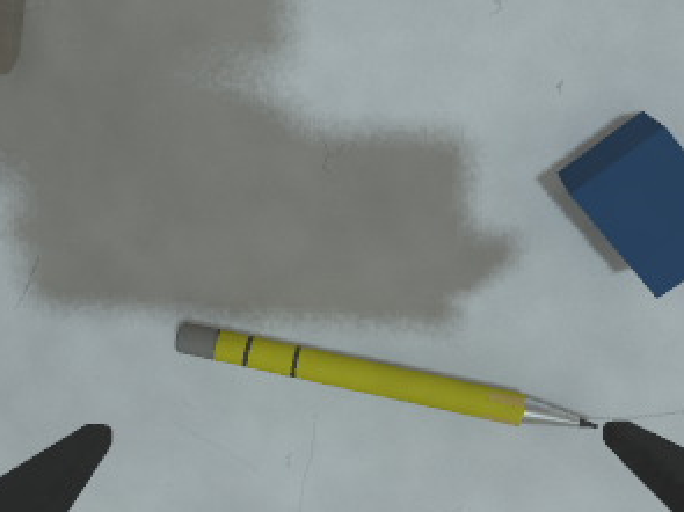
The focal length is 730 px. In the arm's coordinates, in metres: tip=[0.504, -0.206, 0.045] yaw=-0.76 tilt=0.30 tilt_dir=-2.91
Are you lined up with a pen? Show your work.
Pen: pixel (369, 378)
Where the gripper would land: (388, 254)
Error right in the picture ≈ -0.005 m
Error up in the picture ≈ -0.040 m
Picture right, in the arm's axes = (cos(yaw), sin(yaw)) = (cos(-0.76), sin(-0.76)) = (0.725, -0.689)
Picture up, in the arm's axes = (-sin(yaw), cos(yaw)) = (0.689, 0.725)
Move = error right * picture right + error up * picture up = -0.005 * (0.725, -0.689) + (-0.040) * (0.689, 0.725) = (-0.031, -0.026) m
Target = tip + move = (0.504, -0.206) + (-0.031, -0.026) = (0.473, -0.232) m
Distance to move = sqrt((-0.031)^2 + (-0.026)^2) = 0.040 m
Lined up (within 0.02 m)? 0.040 >= 0.02, so no
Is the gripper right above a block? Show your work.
Block: pixel (652, 205)
Where the gripper would land: (388, 254)
Error right in the picture ≈ 0.072 m
Error up in the picture ≈ 0.027 m
Picture right, in the arm's axes = (cos(yaw), sin(yaw)) = (cos(-0.76), sin(-0.76)) = (0.725, -0.689)
Picture up, in the arm's axes = (-sin(yaw), cos(yaw)) = (0.689, 0.725)
Move = error right * picture right + error up * picture up = 0.072 * (0.725, -0.689) + 0.027 * (0.689, 0.725) = (0.071, -0.030) m
Target = tip + move = (0.504, -0.206) + (0.071, -0.030) = (0.575, -0.236) m
Distance to move = sqrt(0.071^2 + (-0.030)^2) = 0.077 m
Lined up (within 0.02 m)? 0.077 >= 0.02, so no
